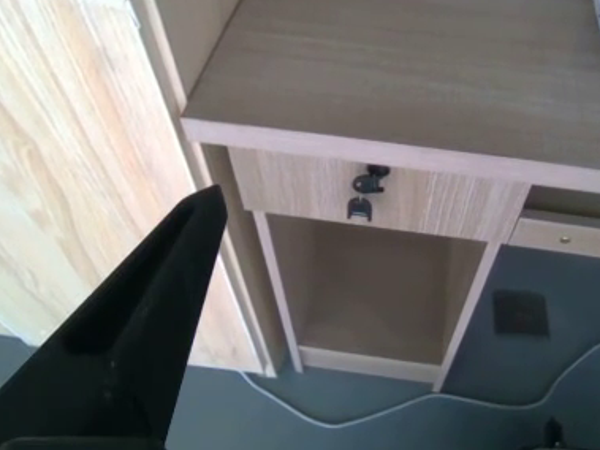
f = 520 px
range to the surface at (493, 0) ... 56 cm.
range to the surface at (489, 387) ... 101 cm.
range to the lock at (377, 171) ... 48 cm.
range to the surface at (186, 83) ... 49 cm.
